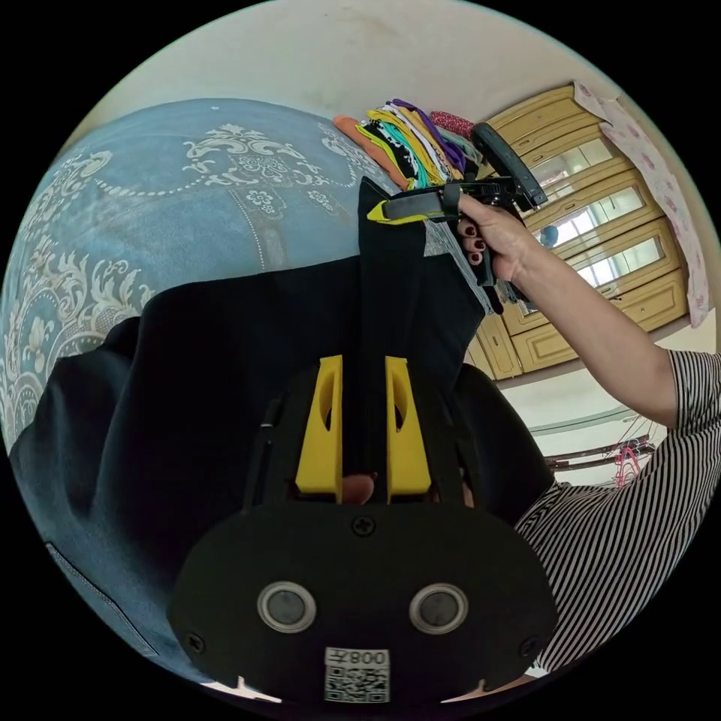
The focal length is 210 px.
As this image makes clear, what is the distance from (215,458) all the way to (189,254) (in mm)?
211

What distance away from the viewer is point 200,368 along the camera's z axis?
5.91 inches

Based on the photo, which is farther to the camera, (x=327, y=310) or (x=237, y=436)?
(x=327, y=310)

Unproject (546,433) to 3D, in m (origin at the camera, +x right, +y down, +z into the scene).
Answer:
(1.657, 0.597, 1.420)

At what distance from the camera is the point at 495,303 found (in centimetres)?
63.5

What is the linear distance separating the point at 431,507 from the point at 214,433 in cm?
17.1

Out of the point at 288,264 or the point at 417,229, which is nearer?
the point at 288,264

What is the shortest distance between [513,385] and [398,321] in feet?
6.111

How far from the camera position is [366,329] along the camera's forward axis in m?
0.278

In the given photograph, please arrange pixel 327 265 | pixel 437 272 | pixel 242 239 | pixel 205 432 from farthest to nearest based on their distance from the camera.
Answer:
pixel 437 272 → pixel 327 265 → pixel 242 239 → pixel 205 432

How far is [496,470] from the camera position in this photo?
33.9cm

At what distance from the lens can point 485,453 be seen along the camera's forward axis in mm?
359

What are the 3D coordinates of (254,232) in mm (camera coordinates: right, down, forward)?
(-140, -174, 218)

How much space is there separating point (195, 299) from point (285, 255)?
12.7 cm

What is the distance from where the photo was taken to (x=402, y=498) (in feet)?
0.205

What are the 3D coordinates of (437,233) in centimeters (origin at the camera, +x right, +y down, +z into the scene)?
(25.2, -45.1, 60.7)

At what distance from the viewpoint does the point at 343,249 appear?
30.3cm

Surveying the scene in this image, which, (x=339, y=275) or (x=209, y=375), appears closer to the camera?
(x=209, y=375)

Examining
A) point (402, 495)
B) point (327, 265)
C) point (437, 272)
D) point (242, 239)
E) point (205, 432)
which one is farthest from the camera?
point (437, 272)

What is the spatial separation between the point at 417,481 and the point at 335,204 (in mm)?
438

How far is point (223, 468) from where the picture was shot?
139 millimetres

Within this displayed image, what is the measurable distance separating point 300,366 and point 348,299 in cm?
12.1

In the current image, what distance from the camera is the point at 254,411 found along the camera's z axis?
172mm
